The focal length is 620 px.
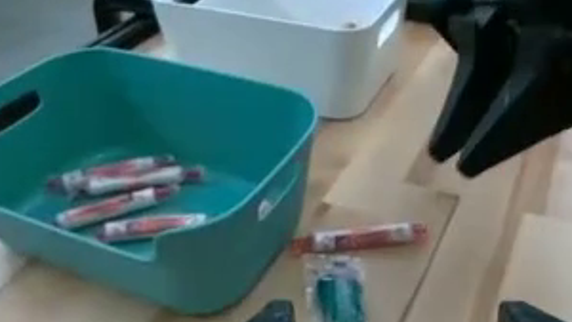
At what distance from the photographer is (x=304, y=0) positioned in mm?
606

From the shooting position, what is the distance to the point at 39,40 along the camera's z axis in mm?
2711

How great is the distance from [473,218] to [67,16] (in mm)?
2834

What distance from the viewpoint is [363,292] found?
0.35 m

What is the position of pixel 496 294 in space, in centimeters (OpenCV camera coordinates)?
(12.3, 7.7, 34.5)

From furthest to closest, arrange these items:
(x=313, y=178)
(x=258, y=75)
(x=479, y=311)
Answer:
(x=258, y=75)
(x=313, y=178)
(x=479, y=311)

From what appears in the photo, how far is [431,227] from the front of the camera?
39.7 cm

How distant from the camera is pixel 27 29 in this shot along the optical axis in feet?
9.27

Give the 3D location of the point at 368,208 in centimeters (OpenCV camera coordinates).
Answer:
(5.7, 3.3, 41.6)

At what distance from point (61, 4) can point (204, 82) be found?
2.87m

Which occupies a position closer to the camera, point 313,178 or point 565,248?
point 565,248

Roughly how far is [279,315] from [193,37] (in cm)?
44.8

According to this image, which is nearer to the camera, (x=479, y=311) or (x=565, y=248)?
(x=479, y=311)

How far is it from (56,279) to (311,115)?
18.1cm

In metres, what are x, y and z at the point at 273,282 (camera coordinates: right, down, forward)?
(-0.007, 0.073, 0.364)

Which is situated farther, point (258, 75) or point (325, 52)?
point (258, 75)

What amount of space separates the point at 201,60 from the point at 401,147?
0.608 feet

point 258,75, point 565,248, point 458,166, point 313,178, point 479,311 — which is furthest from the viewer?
point 258,75

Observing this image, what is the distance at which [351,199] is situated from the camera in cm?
42.5

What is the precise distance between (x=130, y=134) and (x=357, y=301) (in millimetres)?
223

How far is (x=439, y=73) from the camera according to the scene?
0.57 metres

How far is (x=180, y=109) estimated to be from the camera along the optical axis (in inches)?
17.27

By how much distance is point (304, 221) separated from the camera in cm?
40.8
